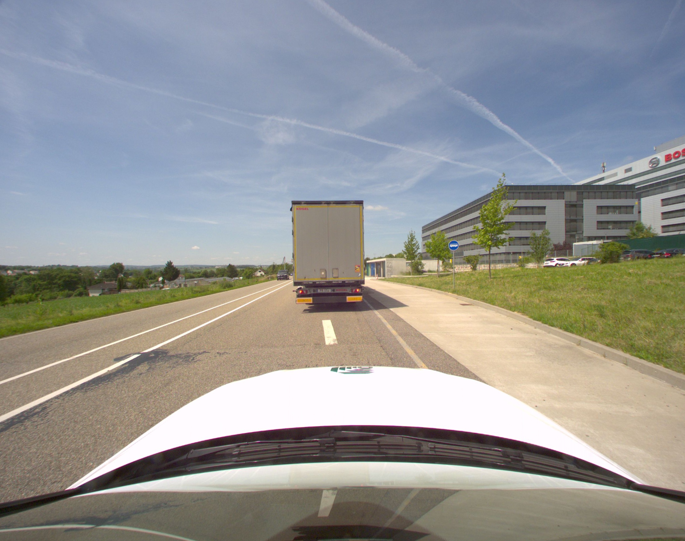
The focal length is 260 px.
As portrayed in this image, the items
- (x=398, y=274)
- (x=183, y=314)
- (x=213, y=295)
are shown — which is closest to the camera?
(x=183, y=314)

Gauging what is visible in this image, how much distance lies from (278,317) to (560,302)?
8564mm

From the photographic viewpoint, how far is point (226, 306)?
39.0 feet

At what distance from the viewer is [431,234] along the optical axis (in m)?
25.9

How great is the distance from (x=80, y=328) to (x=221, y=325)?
470 centimetres

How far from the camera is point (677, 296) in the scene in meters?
6.29

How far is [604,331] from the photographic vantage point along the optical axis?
4.86m

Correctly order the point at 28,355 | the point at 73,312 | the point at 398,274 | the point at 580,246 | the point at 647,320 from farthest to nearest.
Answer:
the point at 580,246 > the point at 398,274 > the point at 73,312 > the point at 28,355 > the point at 647,320

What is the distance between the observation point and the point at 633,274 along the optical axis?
36.7 ft

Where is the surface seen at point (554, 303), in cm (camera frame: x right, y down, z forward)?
(635, 97, 762)

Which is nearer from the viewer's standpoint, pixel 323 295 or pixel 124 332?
pixel 124 332

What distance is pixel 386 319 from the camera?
756 cm

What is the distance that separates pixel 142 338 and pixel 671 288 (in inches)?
552

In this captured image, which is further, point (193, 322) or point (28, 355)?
point (193, 322)

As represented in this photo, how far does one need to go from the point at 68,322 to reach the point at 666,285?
64.1 ft

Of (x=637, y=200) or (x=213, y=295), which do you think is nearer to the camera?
(x=213, y=295)

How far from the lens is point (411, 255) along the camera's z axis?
33196 millimetres

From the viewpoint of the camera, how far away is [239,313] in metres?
9.51

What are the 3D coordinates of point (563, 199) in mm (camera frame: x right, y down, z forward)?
(61166, -19320, 70040)

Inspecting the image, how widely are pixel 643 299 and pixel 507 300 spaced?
323 centimetres

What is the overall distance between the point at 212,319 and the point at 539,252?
36.4 metres

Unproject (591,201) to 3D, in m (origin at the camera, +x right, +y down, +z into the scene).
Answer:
(69.63, -19.09, 70.44)

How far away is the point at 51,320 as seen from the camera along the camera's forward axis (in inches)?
362
